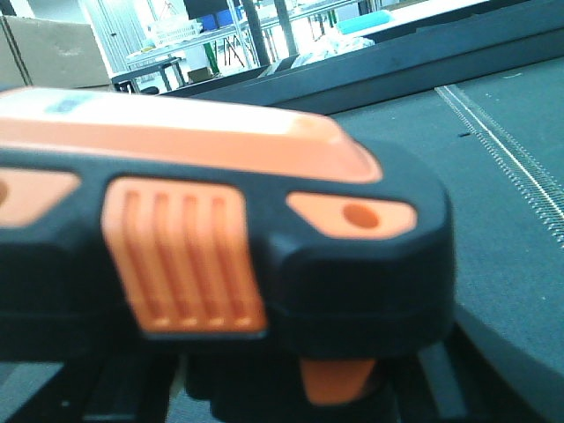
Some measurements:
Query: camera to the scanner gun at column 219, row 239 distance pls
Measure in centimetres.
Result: 6.0 cm
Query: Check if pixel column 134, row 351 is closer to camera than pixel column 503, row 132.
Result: yes
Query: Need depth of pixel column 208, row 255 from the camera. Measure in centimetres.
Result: 6.0 cm
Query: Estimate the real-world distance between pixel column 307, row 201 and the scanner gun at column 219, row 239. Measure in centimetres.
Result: 1.4 cm
